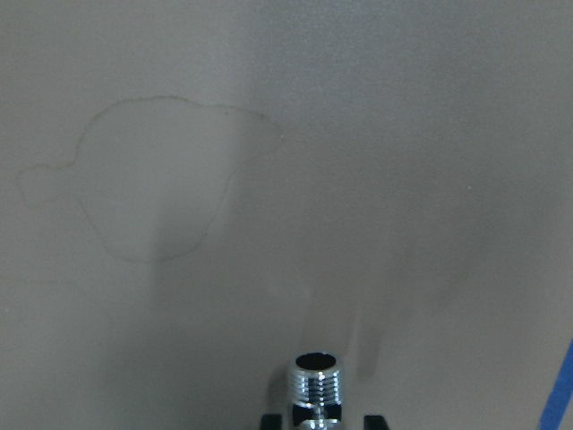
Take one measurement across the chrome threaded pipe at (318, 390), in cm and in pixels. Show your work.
True size ≈ 1.8 cm
Opposite edges: (290, 391), (341, 390)
Size in the image = √((341 − 290)² + (391 − 390)²) = 51 px
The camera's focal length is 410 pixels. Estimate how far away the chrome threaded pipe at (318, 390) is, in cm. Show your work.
Distance = focal length × true size ÷ size in the image = 410 × 1.8 ÷ 51 = 14.5 cm
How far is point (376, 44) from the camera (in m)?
0.16
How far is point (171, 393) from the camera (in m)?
0.18
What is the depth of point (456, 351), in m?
0.18
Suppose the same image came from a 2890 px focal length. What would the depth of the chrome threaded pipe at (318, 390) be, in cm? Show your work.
Distance = focal length × true size ÷ size in the image = 2890 × 1.8 ÷ 51 = 102.0 cm
